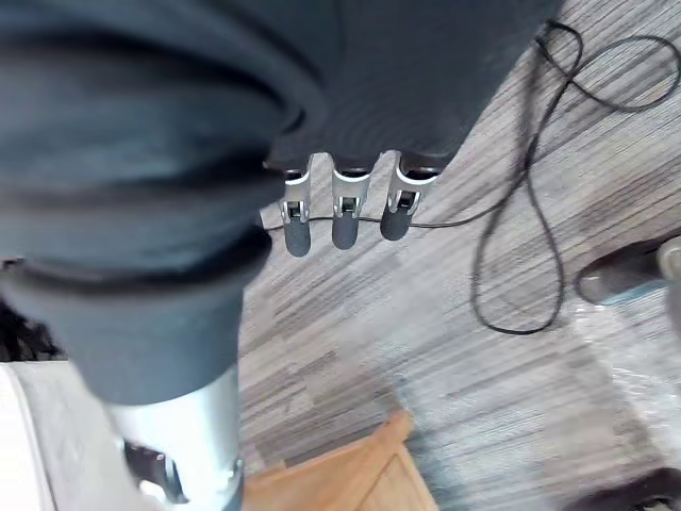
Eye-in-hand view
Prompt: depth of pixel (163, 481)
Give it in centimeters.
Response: Estimated at 6.6 centimeters.

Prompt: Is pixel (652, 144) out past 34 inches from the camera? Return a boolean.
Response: False

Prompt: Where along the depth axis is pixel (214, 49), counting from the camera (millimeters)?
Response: About 40 millimeters from the camera.

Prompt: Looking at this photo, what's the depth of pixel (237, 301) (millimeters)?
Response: About 61 millimeters from the camera.

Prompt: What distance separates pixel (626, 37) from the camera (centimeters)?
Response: The camera is 42.5 centimeters from pixel (626, 37).

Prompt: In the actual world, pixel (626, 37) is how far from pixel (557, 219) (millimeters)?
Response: That's roughly 258 millimeters.

